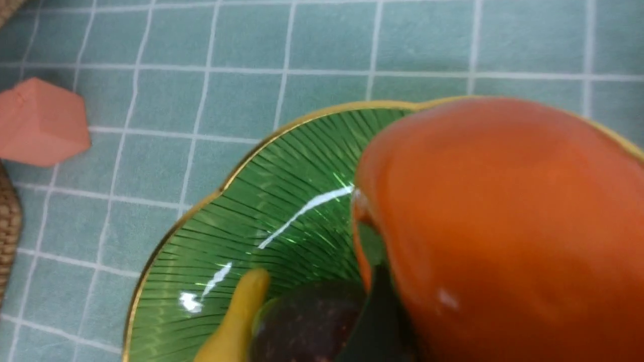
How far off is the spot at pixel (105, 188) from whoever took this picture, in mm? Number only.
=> 282
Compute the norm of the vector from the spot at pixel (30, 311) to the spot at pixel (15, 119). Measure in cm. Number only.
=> 12
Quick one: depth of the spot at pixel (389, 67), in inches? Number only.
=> 9
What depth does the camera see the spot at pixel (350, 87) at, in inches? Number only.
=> 9
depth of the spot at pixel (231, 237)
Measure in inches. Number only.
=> 9
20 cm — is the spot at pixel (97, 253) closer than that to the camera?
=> No.
